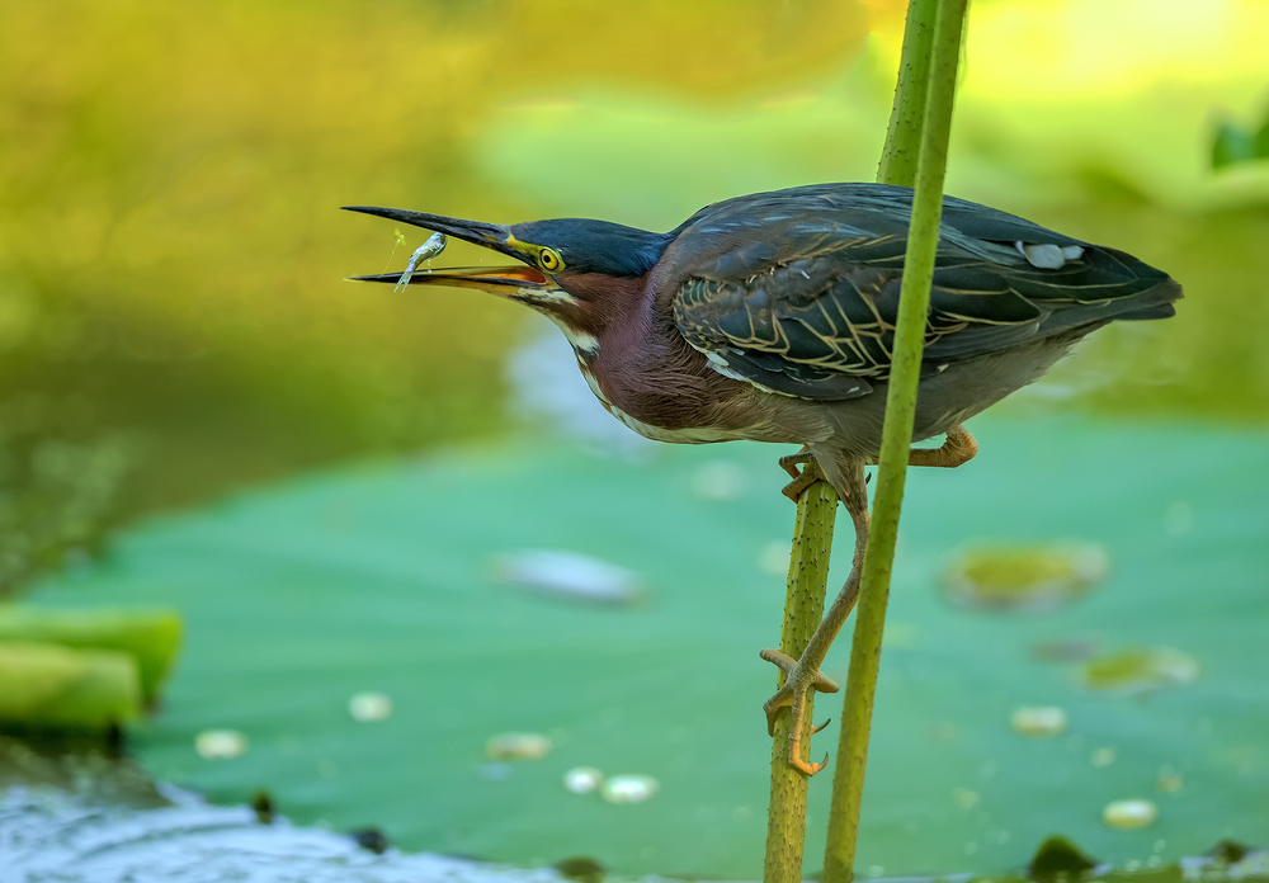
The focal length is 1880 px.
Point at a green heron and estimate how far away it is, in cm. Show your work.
Pixel: (805, 330)
Endpoints: (367, 279), (1173, 311)
Size in pixels = √((1173 − 367)² + (311 − 279)²) = 807 px
Real size ≈ 37.0 cm
Distance = focal length × real size ÷ size in pixels = 1880 × 37.0 ÷ 807 = 86.2 cm
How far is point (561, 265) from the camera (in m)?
0.859
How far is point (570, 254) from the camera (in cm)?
85.6
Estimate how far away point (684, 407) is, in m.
0.867
